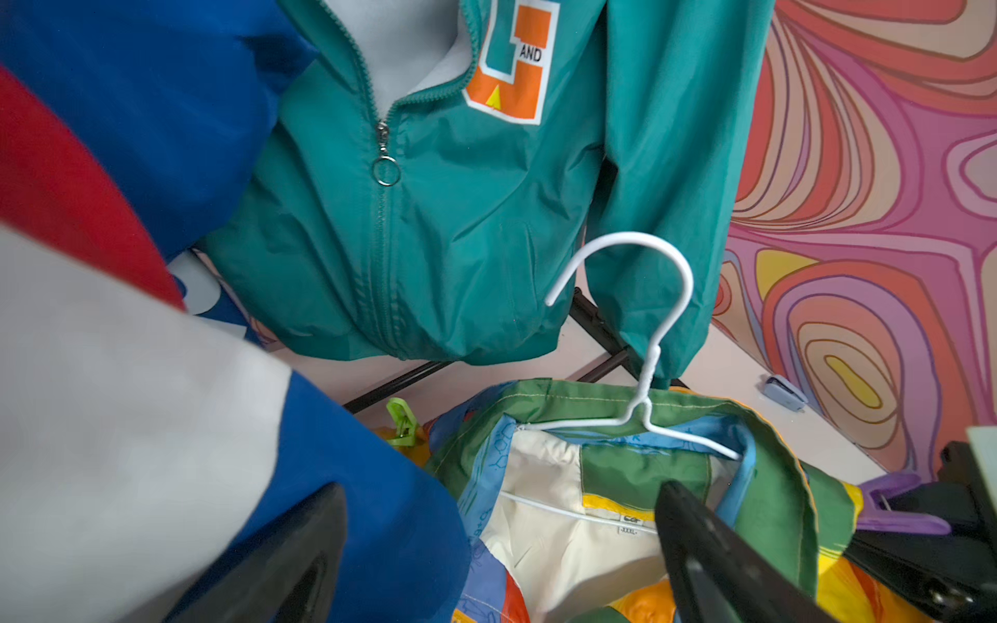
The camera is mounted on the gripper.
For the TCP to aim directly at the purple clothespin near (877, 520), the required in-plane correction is 0.206 m to the right and 0.096 m down.
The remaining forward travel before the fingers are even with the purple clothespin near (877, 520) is 0.058 m.
